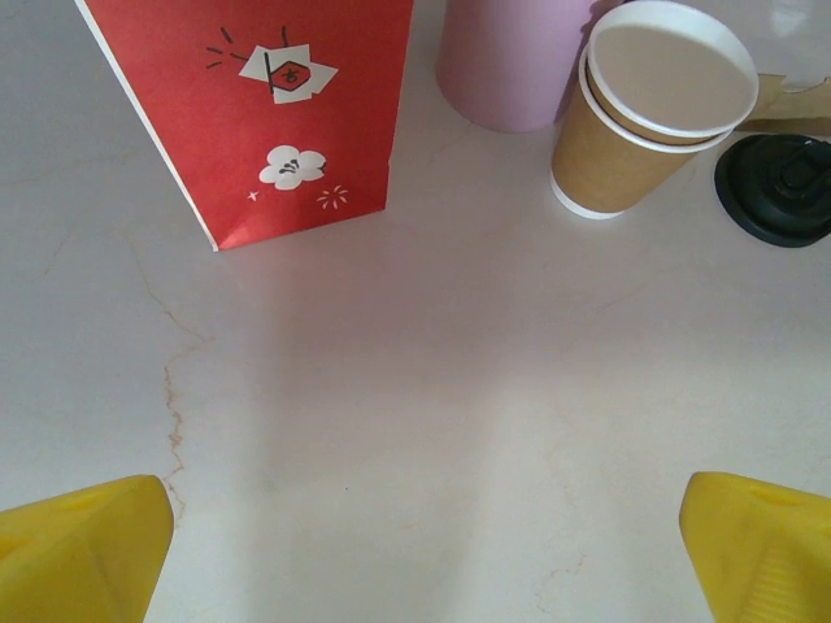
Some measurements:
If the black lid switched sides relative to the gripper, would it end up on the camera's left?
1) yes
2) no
1)
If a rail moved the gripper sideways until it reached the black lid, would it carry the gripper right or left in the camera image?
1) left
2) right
2)
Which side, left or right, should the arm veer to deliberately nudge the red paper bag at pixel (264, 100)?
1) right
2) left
2)
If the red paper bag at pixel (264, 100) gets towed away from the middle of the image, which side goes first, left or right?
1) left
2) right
1)
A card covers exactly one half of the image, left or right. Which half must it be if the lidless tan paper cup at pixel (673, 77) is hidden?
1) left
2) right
2)
